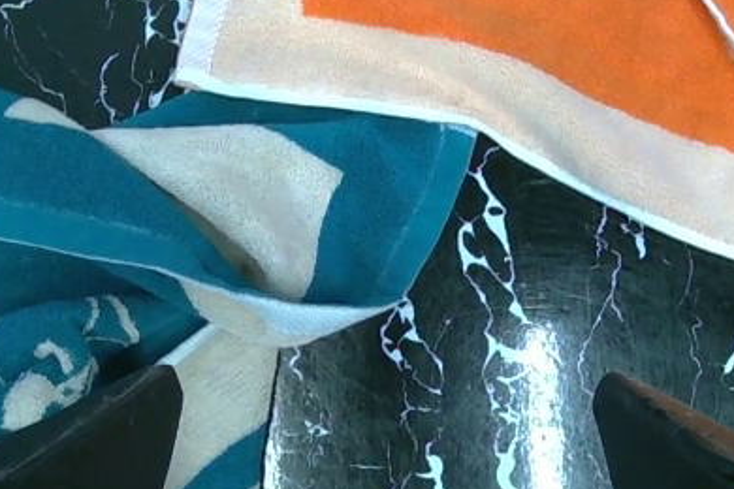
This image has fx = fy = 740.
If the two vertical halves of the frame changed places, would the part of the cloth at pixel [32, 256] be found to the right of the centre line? yes
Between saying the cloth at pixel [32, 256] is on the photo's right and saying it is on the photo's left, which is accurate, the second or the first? the second
